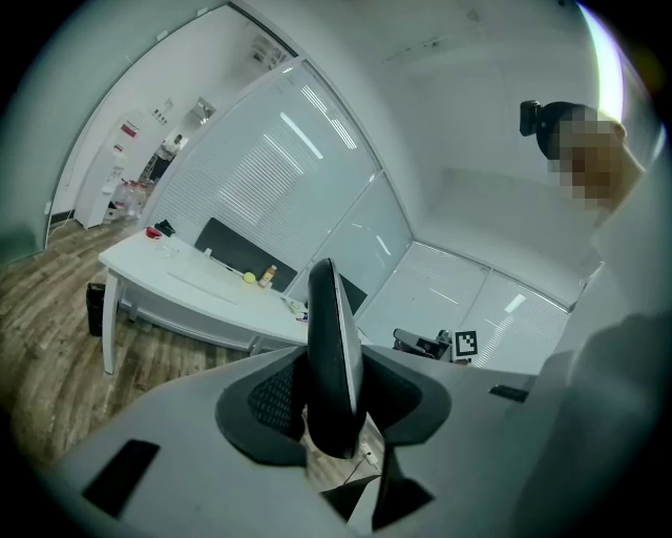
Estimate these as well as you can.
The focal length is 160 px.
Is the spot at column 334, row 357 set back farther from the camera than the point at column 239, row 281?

no

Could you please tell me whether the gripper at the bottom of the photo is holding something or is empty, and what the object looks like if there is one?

There is a smooth, dark, rounded object with a pale edge standing upright between the gripper's jaws.

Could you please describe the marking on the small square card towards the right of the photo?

It has a black-and-white blocky square pattern, like a printed fiducial marker.

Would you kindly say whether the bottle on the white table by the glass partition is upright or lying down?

The bottle on the white table is standing upright.

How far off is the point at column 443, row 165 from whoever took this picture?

1.84 m, roughly.

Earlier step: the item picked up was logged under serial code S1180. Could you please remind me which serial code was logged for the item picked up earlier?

The serial code logged for the item was S1180.

